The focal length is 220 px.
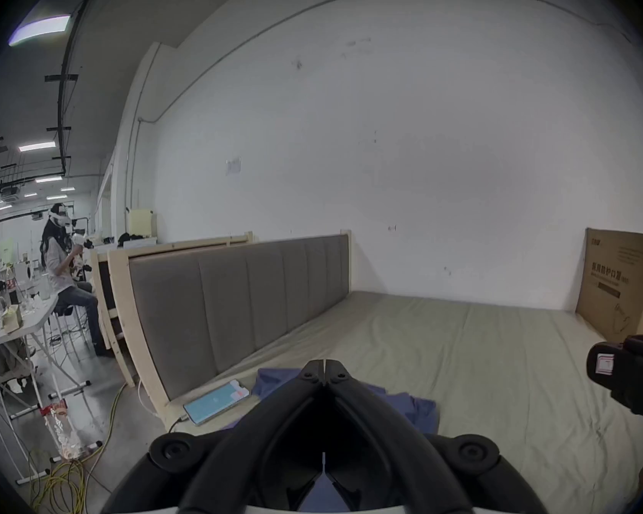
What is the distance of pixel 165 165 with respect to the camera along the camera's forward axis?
2.443 m

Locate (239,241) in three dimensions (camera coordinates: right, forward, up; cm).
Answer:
(-62.4, 158.1, 12.2)

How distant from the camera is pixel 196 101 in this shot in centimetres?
202.0

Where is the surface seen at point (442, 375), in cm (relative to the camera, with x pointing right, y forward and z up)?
(32.9, 47.2, -32.0)

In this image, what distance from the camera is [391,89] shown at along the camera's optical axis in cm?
106.7

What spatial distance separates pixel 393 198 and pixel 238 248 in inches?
36.54

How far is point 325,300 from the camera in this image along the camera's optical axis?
3.381 ft

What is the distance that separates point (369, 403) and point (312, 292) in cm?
87.0

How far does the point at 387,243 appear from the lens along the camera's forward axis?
122.7 cm

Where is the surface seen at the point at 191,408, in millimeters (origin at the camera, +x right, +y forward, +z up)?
(-300, 356, -340)

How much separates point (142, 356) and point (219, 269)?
29.4 centimetres

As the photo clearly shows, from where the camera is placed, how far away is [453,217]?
3.376ft

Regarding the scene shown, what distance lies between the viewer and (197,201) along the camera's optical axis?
6.892 ft

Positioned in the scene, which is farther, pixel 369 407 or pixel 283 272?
pixel 283 272

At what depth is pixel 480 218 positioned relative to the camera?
3.126 ft

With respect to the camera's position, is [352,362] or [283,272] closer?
[352,362]

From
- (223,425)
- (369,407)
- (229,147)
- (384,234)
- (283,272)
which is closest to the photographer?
(369,407)

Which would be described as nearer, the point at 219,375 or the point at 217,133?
the point at 219,375

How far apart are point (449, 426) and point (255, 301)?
0.614 metres

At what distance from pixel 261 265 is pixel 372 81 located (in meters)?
1.373

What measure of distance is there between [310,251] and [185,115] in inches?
112.28

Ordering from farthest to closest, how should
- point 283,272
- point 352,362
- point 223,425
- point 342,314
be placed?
1. point 342,314
2. point 283,272
3. point 352,362
4. point 223,425

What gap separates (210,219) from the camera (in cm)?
200.3
